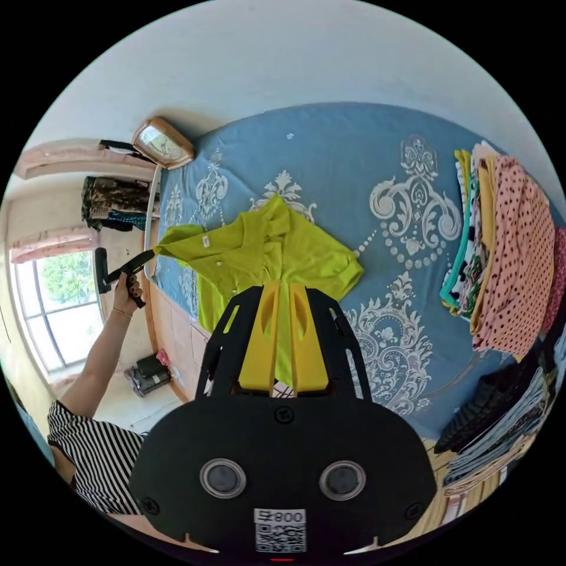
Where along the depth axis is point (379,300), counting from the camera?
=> 0.338 m
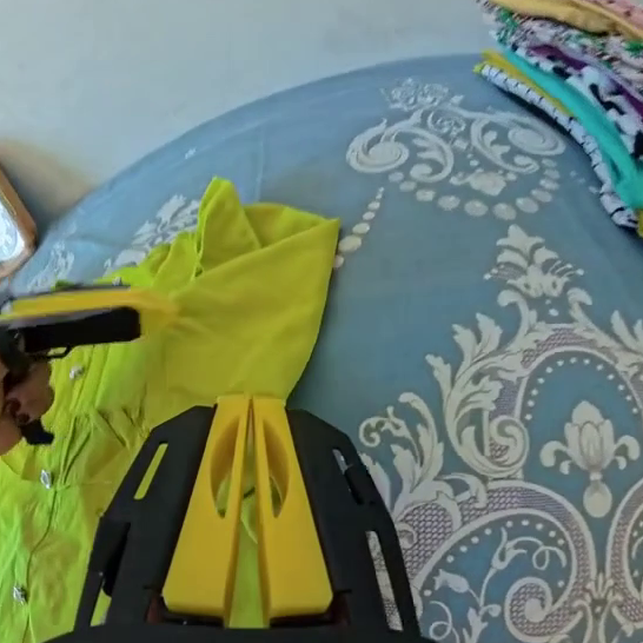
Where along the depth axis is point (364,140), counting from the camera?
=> 0.347 m
